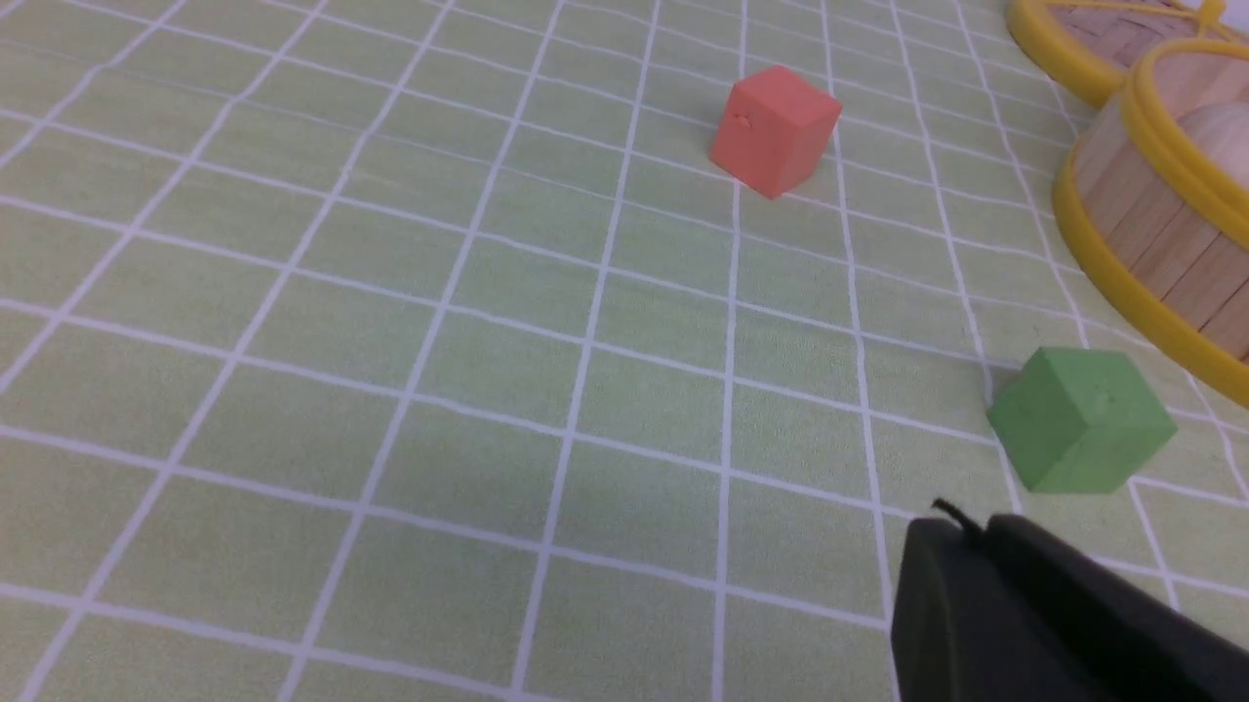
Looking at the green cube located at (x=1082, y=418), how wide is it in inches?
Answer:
A gripper closing on the green cube located at (x=1082, y=418) needs an opening of about 2.0 inches.
